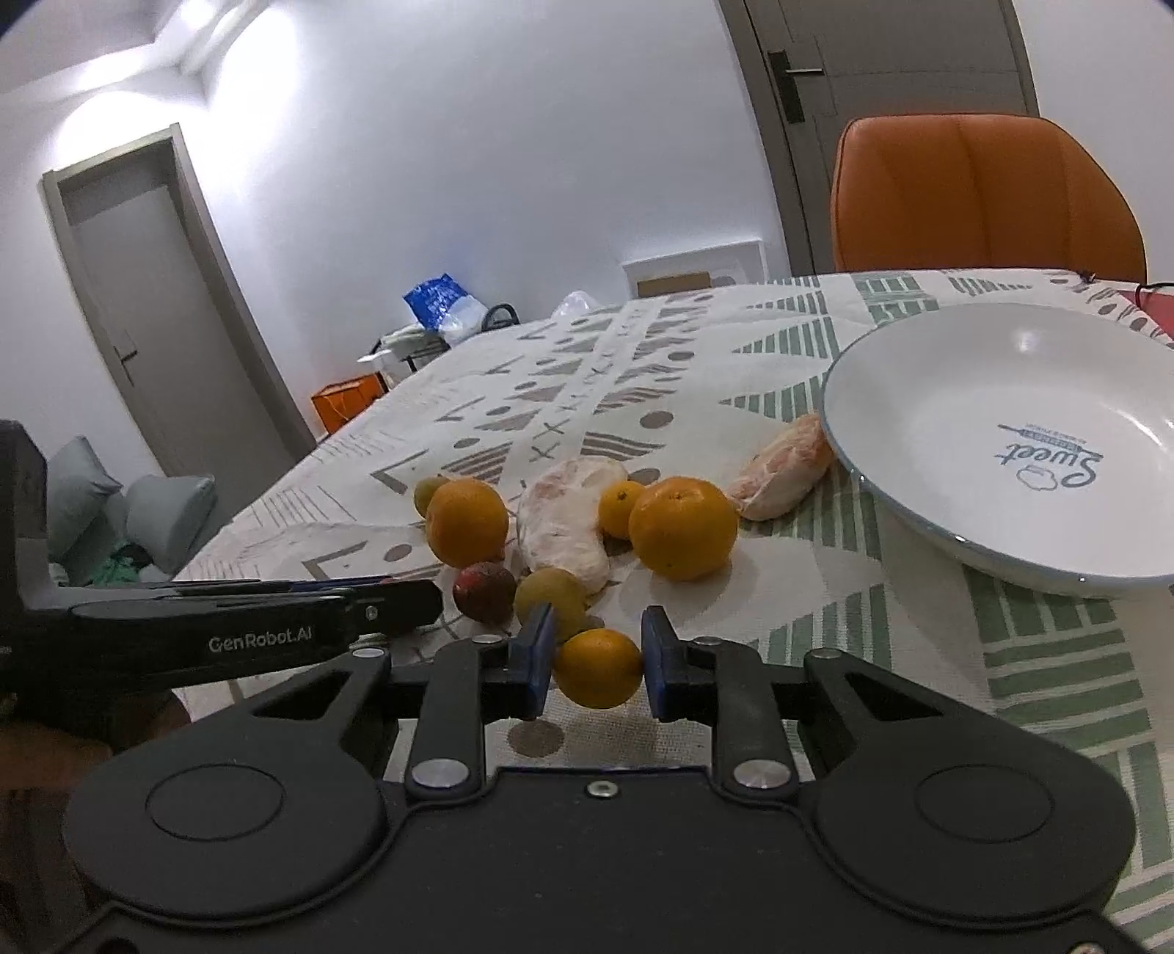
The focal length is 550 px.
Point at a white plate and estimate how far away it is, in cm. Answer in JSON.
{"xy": [1017, 432], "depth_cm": 19.8}
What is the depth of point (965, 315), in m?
0.23
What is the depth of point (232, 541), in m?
0.36
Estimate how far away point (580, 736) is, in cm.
15.8
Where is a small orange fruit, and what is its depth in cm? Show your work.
Pixel: (682, 525)
Endpoints: (634, 507), (732, 548)
Size in the image = √((732 - 634)² + (548 - 507)²) = 106 px
Real size ≈ 3.8 cm
Distance from the camera = focal length × real size / size in the image = 550 × 3.8 / 106 = 19.7 cm
